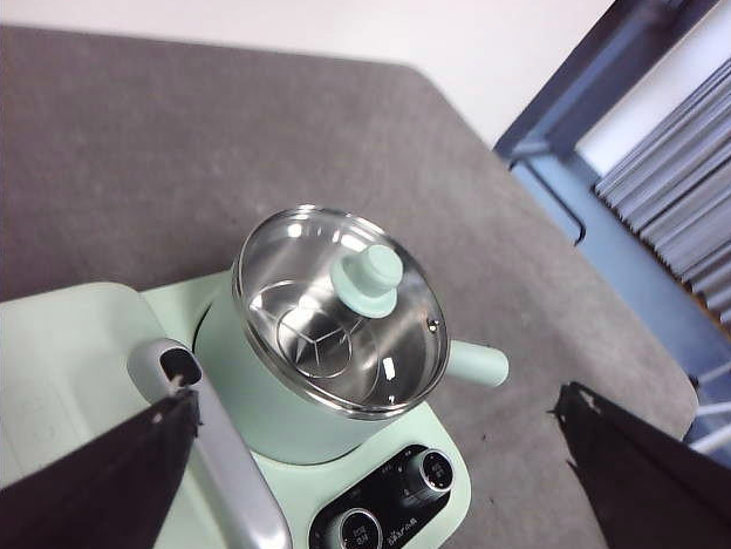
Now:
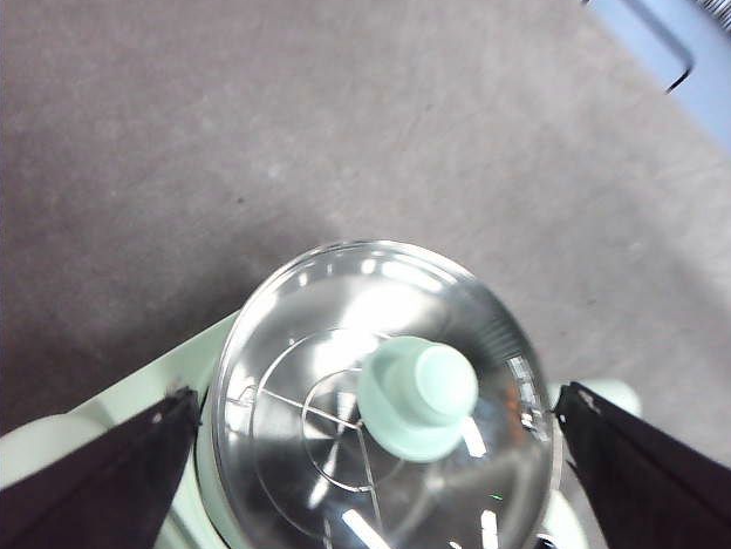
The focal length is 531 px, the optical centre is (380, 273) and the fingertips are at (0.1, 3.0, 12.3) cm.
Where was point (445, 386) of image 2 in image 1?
[386, 266]
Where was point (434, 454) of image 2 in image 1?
[377, 313]
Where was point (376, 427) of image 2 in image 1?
[345, 294]
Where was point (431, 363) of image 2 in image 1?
[378, 254]
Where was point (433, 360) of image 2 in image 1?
[379, 253]
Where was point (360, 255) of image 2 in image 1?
[331, 223]
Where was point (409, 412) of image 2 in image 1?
[363, 283]
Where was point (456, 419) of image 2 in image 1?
[392, 286]
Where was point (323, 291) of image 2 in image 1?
[304, 249]
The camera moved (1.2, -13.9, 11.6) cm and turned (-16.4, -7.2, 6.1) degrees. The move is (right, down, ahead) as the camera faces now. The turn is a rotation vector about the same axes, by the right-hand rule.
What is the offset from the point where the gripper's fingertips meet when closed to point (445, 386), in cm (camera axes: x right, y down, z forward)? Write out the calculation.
Match in image 1: (386, 266)
Lens distortion: small
Corrected for the turn = (386, 266) rotated by (16.4, 7.2, -6.1) degrees = (446, 104)
Disparity in y = 104 - 386 = -282 px
Pixels from centre = 104 - 273 = -169 px
Depth = (focal length × move down - pixels from centre × move ahead) / disparity = (531 × (-13.9) - (-169) × 11.6) / (-282) = (-7380.9 - (-1960.4)) / (-282) = -5420.5 / (-282) = 19.2 cm
Right of the camera = (x - centre x) × depth / focal length = (445 - 380) × 19.2 / 531 = 2.4 cm
Down from the camera = (y - centre y) × depth / focal length = (386 - 273) × 19.2 / 531 = 4.1 cm
Offset = (right, down, depth) - fingertips = (2.4, 4.1, 19.2) - (0.1, 3.0, 12.3) = (2.3, 1.1, 6.9) cm
Would the fingertips close on that exact spot? no
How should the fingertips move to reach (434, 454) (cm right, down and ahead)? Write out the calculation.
Match in image 1: (377, 313)
Lens distortion: small
Corrected for the turn = (377, 313) rotated by (16.4, 7.2, -6.1) degrees = (441, 155)
Disparity in y = 155 - 454 = -299 px
Pixels from centre = 155 - 273 = -118 px
Depth = (focal length × move down - pixels from centre × move ahead) / disparity = (531 × (-13.9) - (-118) × 11.6) / (-299) = (-7380.9 - (-1368.8)) / (-299) = -6012.1 / (-299) = 20.1 cm
Right of the camera = (x - centre x) × depth / focal length = (434 - 380) × 20.1 / 531 = 2.0 cm
Down from the camera = (y - centre y) × depth / focal length = (454 - 273) × 20.1 / 531 = 6.9 cm
Offset = (right, down, depth) - fingertips = (2.0, 6.9, 20.1) - (0.1, 3.0, 12.3) = (1.9, 3.9, 7.8) cm
Would the fingertips close on that exact spot? no
